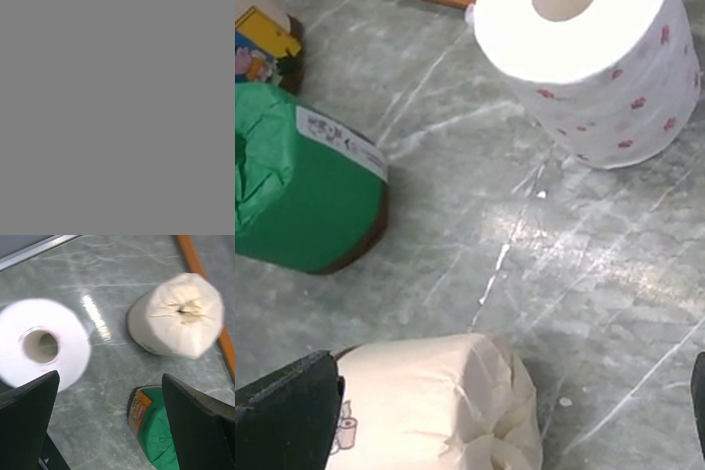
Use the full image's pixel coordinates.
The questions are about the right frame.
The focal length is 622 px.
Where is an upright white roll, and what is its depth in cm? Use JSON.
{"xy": [587, 35], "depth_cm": 31.0}
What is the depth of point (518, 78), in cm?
32.1
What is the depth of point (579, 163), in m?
0.426
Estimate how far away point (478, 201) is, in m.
0.450
